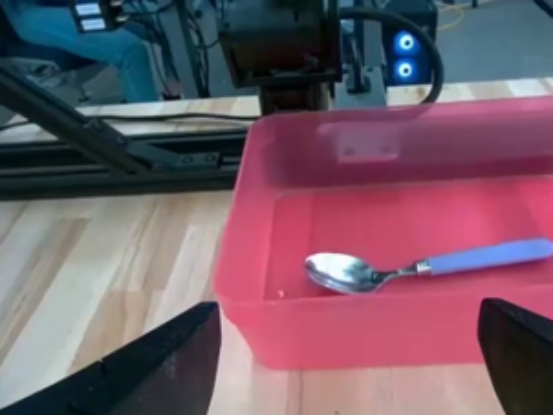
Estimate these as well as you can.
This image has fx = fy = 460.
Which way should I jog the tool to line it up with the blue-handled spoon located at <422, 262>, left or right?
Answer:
Right.
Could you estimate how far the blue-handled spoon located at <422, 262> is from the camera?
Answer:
12 in.
